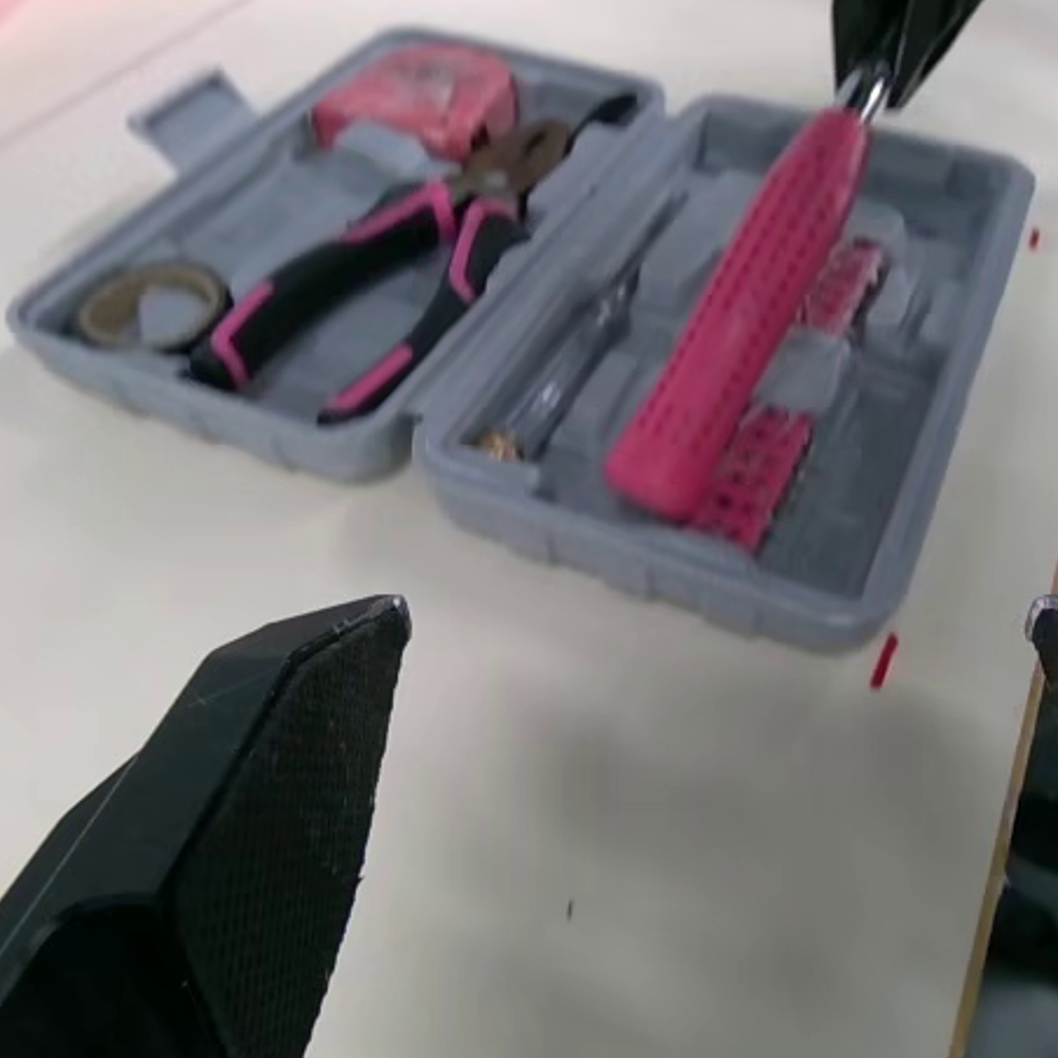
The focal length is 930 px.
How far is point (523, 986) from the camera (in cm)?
16.1
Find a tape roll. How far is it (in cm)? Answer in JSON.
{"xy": [148, 305], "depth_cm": 26.5}
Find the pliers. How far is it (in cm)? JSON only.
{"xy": [356, 265], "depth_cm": 27.0}
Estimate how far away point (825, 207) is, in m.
0.213
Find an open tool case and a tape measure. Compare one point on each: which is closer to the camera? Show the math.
Open tool case: at (591, 544), depth ≈ 20.4 cm
Tape measure: at (413, 90), depth ≈ 32.5 cm
Compare the depths: 20.4 < 32.5
Closer to the camera: open tool case
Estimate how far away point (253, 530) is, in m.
0.221
